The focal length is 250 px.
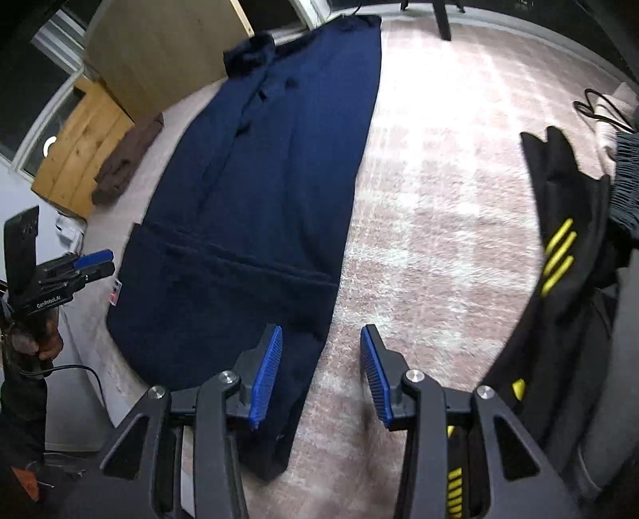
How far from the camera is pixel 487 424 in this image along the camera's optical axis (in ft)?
0.165

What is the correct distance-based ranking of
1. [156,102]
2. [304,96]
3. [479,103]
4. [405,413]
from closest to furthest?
[405,413] < [479,103] < [304,96] < [156,102]

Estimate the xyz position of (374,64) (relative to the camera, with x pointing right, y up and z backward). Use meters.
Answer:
(0.059, 0.217, -0.191)

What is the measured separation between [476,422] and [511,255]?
0.292ft

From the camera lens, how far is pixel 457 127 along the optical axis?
13.8 cm

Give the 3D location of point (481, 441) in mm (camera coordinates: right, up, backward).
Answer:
(48, -51, -46)

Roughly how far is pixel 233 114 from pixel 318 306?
24.2 centimetres

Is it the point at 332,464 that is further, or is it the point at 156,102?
the point at 156,102

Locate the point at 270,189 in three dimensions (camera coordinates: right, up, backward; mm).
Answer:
(-36, 57, -173)

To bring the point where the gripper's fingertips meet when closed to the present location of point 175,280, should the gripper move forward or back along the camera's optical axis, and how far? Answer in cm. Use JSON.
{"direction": "forward", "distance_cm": 4.5}

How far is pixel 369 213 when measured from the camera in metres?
0.143

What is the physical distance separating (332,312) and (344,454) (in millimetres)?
82

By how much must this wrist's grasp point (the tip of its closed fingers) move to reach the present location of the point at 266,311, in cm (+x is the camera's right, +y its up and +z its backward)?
(-3.4, 0.9, -1.6)

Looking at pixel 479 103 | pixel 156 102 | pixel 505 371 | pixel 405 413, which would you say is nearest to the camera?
pixel 405 413

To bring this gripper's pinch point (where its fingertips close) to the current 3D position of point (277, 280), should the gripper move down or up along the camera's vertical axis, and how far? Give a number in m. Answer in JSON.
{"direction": "up", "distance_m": 0.029}

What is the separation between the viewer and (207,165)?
0.209 m

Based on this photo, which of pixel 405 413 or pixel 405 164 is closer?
pixel 405 413

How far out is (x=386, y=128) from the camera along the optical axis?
159mm

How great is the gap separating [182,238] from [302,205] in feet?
0.358

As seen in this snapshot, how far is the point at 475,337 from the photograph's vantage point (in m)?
0.100

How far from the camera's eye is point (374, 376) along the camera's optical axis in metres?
0.087

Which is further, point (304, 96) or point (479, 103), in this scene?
point (304, 96)

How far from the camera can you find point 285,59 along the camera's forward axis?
0.845 feet

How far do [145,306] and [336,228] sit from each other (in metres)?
0.177

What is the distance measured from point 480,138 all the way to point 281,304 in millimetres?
178

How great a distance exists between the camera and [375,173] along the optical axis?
5.92 inches

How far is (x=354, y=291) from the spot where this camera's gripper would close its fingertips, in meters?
0.030
